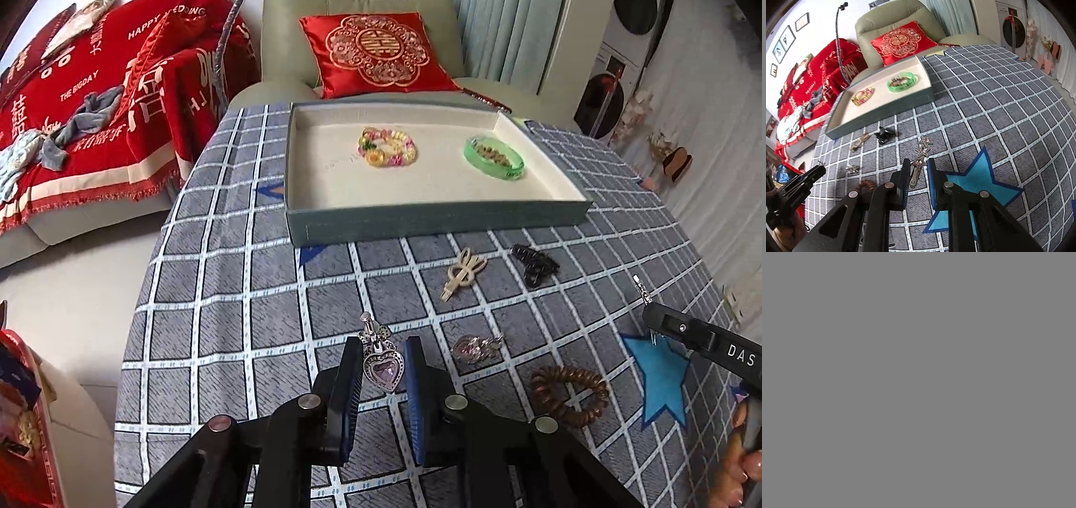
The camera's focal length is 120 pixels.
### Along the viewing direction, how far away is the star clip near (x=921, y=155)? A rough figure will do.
It's roughly 0.13 m from the lens.

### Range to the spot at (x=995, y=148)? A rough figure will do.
Approximately 0.14 m.

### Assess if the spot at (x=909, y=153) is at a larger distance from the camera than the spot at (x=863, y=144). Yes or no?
no

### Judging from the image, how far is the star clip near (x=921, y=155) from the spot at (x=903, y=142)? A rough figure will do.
It's about 0.07 m.

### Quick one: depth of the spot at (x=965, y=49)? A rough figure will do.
The depth is 0.33 m.

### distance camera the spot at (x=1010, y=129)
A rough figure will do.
Roughly 0.14 m.

